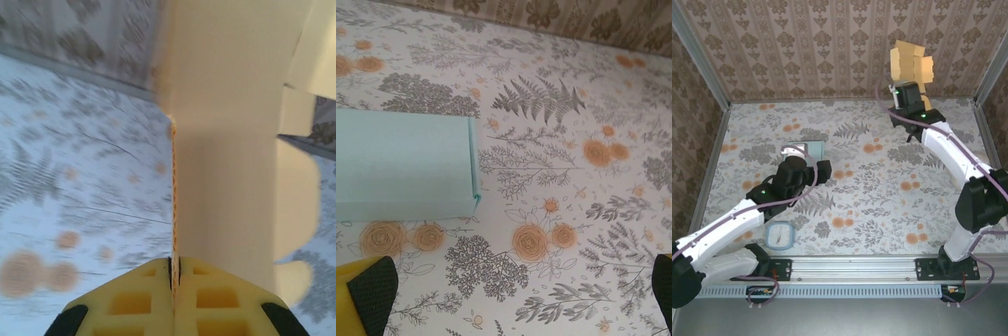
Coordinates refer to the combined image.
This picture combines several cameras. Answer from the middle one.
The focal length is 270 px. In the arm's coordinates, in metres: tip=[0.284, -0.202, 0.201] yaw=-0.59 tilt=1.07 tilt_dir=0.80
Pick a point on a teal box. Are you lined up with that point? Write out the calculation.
Teal box: pixel (387, 164)
Where the gripper would land if lowered straight down: (459, 317)
Error right in the picture ≈ -0.085 m
Error up in the picture ≈ 0.119 m
Picture right, in the arm's axes = (cos(yaw), sin(yaw)) = (cos(-0.59), sin(-0.59)) = (0.831, -0.556)
Picture up, in the arm's axes = (-sin(yaw), cos(yaw)) = (0.556, 0.831)
Move = error right × picture right + error up × picture up = -0.085 × (0.831, -0.556) + 0.119 × (0.556, 0.831) = (-0.004, 0.146) m
Target = tip + move = (0.284, -0.202) + (-0.004, 0.146) = (0.280, -0.056) m
Length of the move = √((-0.004)² + 0.146²) = 0.146 m
Lined up (within 0.02 m)? 0.146 ≥ 0.02, so no
